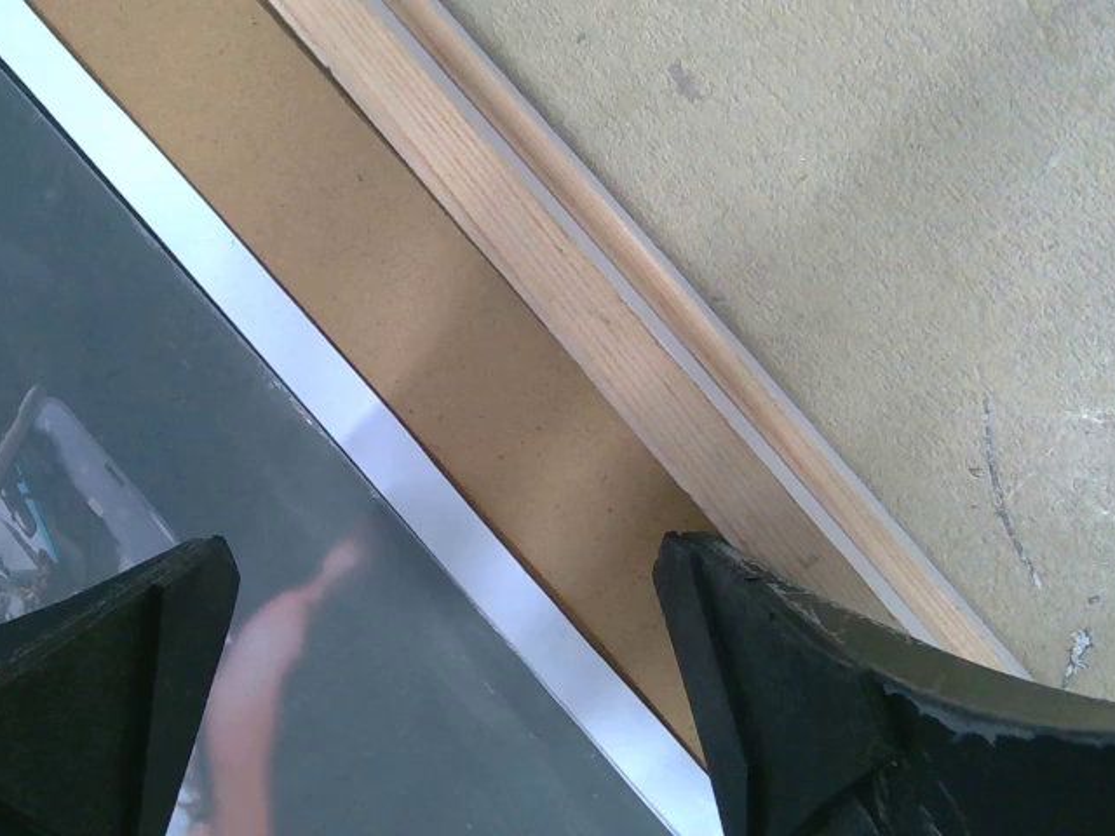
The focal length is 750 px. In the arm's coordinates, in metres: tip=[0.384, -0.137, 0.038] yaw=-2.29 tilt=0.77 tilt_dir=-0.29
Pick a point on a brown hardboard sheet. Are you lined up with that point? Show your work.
Brown hardboard sheet: at (204, 68)
Going straight down, the gripper lands at: (481, 530)
Offset right in the image ~ -0.066 m
Offset up in the image ~ 0.101 m
Image right, in the arm's axes = (cos(yaw), sin(yaw)) = (cos(-2.29), sin(-2.29)) = (-0.659, -0.752)
Image up, in the arm's axes = (-sin(yaw), cos(yaw)) = (0.752, -0.659)
Move = offset right * image right + offset up * image up = -0.066 * (-0.659, -0.752) + 0.101 * (0.752, -0.659) = (0.119, -0.017) m
Target = tip + move = (0.384, -0.137) + (0.119, -0.017) = (0.503, -0.154) m
Length of the move = sqrt(0.119**2 + (-0.017)**2) = 0.120 m
Lined up (within 0.02 m)? 0.120 >= 0.02, so no
